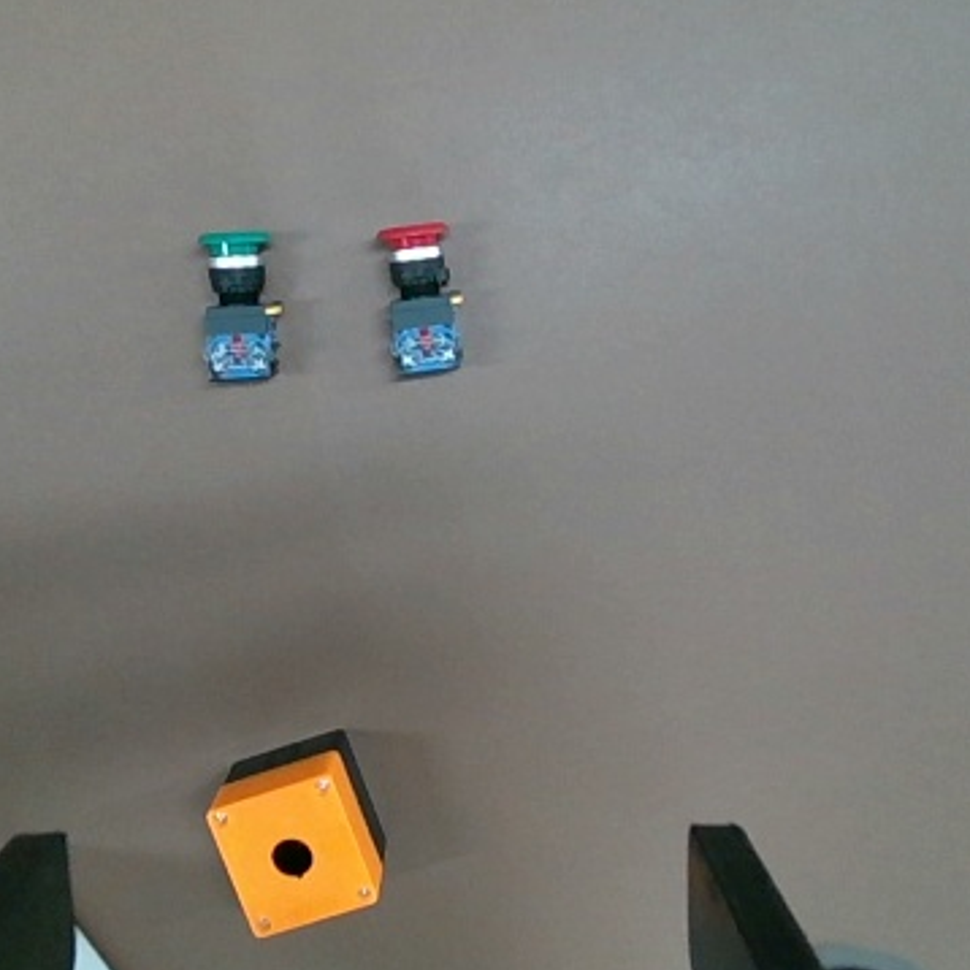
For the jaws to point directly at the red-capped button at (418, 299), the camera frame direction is up.
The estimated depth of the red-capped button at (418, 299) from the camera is 22 inches.
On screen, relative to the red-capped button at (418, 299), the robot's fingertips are lower.
